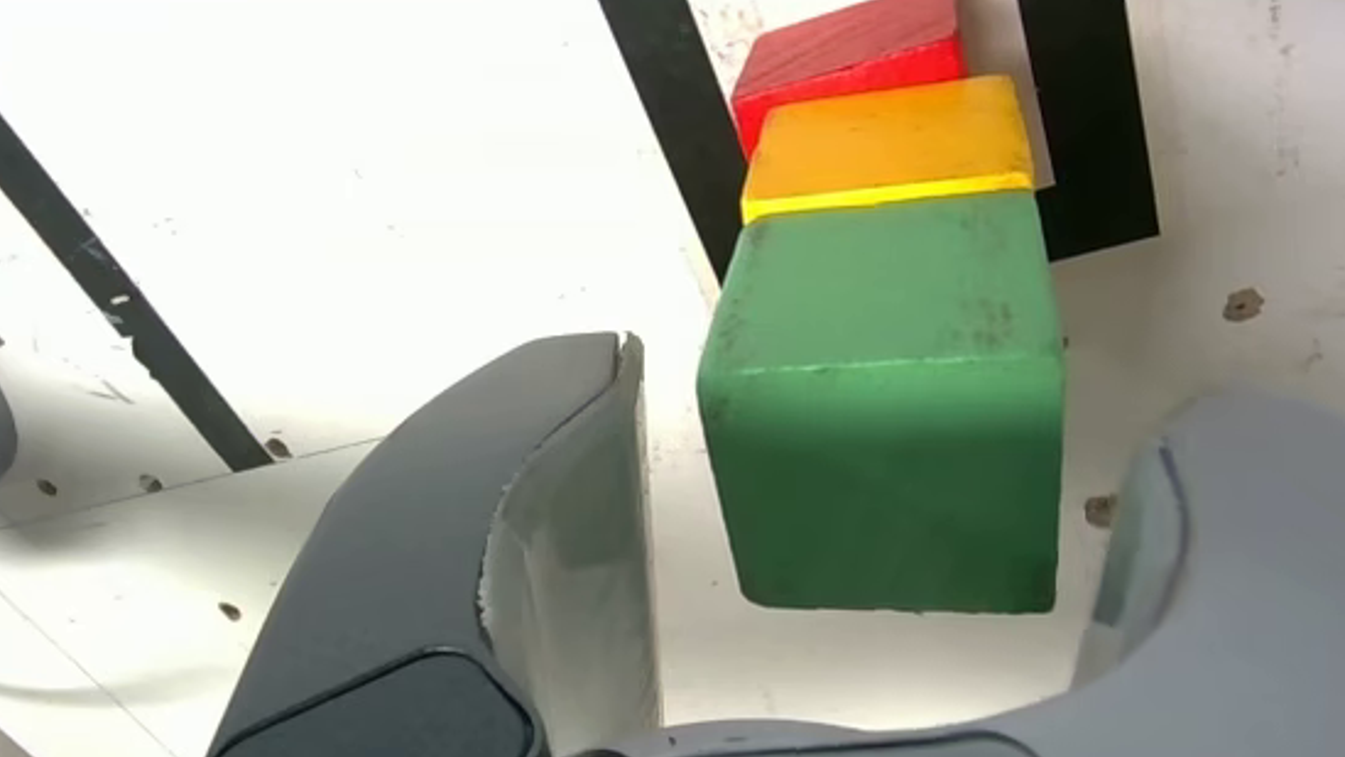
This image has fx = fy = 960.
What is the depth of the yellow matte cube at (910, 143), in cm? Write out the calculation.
Real size ≈ 4.0 cm
Endpoints: (751, 162), (1024, 131)
Apparent size = √((1024 − 751)² + (162 − 131)²) = 275 px
Distance = focal length × real size ÷ apparent size = 960 × 4.0 ÷ 275 = 14.0 cm
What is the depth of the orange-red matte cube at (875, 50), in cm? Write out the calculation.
Real size ≈ 4.1 cm
Endpoints: (731, 104), (958, 20)
Apparent size = √((958 − 731)² + (104 − 20)²) = 242 px
Distance = focal length × real size ÷ apparent size = 960 × 4.1 ÷ 242 = 16.3 cm
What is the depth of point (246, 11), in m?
0.224
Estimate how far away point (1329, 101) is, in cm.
18.3
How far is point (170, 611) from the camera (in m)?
0.397
